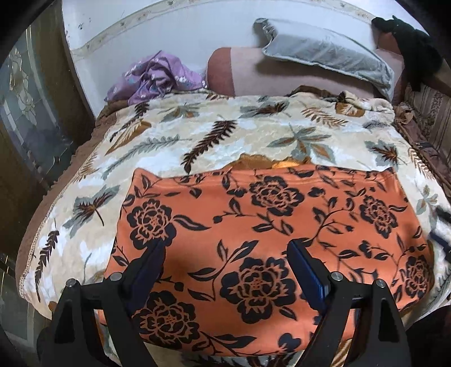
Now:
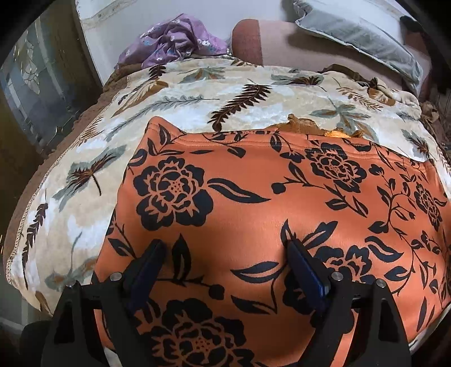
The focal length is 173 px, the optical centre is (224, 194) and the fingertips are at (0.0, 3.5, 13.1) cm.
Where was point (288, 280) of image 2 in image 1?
[223, 280]
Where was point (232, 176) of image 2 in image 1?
[189, 212]
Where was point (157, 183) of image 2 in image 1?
[142, 218]
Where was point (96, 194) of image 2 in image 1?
[100, 224]
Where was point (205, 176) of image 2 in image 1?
[172, 213]
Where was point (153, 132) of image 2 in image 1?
[138, 180]
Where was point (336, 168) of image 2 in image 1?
[274, 197]
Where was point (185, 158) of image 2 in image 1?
[160, 200]
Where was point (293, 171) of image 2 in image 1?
[232, 205]
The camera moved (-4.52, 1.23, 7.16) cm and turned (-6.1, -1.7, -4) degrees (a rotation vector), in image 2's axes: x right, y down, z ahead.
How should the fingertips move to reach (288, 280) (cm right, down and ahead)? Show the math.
In image 1: (223, 280)
Lens distortion: too large to triangulate
Depth by eye: about 10.2 cm
Right of the camera: about 4.3 cm
Down from the camera: about 5.9 cm
Offset = (right, down, depth) - fingertips = (4.3, 5.9, 10.2) - (0.0, 3.5, 13.1) = (4.3, 2.4, -2.9) cm
If I closed now, would that point be between the fingertips? maybe
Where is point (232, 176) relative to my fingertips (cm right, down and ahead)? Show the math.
In image 1: (189, 212)
Lens distortion: small
Corrected for the turn = (189, 212) rotated by (6.1, 1.7, 4) degrees = (194, 191)
Disparity in x = 194 - 232 = -38 px
Pixels from centre = 194 - 224 = -30 px
Depth = (focal length * move right - pixels from centre * move ahead) / disparity = (173 * (-4.52) - (-30) * 7.16) / (-38) = (-781.96 - (-214.8)) / (-38) = -567.16 / (-38) = 14.9 cm
Right of the camera = (x - centre x) * depth / focal length = (232 - 224) * 14.9 / 173 = 0.7 cm
Down from the camera = (y - centre y) * depth / focal length = (176 - 194) * 14.9 / 173 = -1.6 cm
Offset = (right, down, depth) - fingertips = (0.7, -1.6, 14.9) - (0.0, 3.5, 13.1) = (0.7, -5.1, 1.8) cm
If I closed now, would that point be between the fingertips? no
